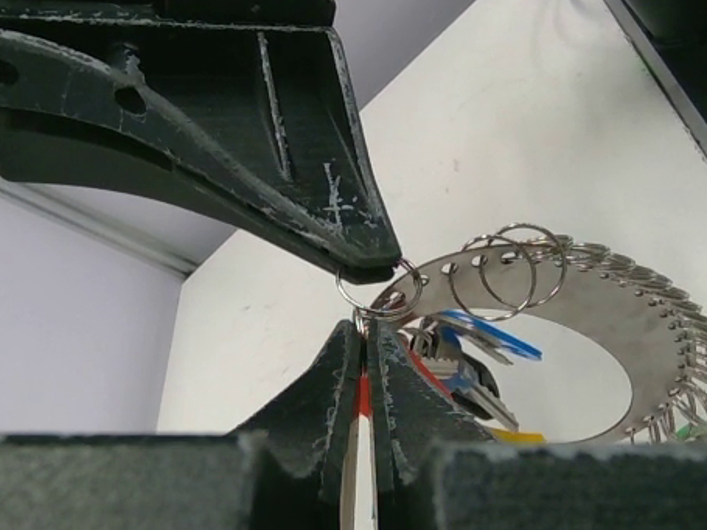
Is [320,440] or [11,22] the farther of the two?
[11,22]

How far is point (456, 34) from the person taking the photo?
2.080 ft

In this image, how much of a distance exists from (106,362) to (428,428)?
2.752ft

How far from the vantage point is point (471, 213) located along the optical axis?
496 millimetres

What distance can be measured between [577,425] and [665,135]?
19.1cm

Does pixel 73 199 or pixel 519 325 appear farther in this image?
pixel 73 199

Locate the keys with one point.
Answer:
(490, 334)

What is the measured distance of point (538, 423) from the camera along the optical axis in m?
0.365

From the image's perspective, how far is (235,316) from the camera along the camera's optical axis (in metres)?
0.765

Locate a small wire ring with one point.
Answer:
[356, 289]

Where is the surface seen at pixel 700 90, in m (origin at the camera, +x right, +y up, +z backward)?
(0.215, 0.108, -0.369)

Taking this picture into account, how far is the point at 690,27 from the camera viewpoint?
1.206 ft

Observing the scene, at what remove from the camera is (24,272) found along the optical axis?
2.722ft

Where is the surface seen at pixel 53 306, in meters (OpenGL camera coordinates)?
(-0.406, -0.057, -0.832)

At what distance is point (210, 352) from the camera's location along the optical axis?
778 mm

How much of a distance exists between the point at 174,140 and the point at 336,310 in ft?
1.425

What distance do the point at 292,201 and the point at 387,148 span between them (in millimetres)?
497

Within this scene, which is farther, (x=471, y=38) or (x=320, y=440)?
(x=471, y=38)

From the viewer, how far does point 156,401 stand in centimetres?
85.5
